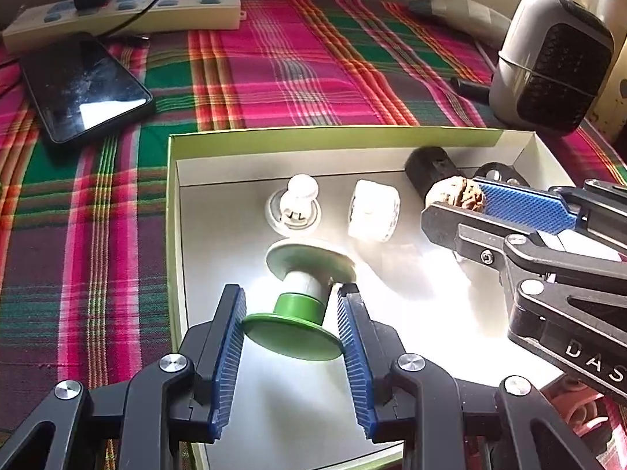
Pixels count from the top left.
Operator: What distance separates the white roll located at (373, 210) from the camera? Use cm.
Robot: 16
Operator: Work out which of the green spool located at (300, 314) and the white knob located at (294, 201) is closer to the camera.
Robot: green spool
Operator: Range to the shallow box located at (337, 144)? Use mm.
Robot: 181
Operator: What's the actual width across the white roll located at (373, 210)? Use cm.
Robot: 2
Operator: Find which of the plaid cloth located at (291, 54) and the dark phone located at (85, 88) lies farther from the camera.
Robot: plaid cloth
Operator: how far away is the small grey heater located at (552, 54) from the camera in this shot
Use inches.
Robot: 8
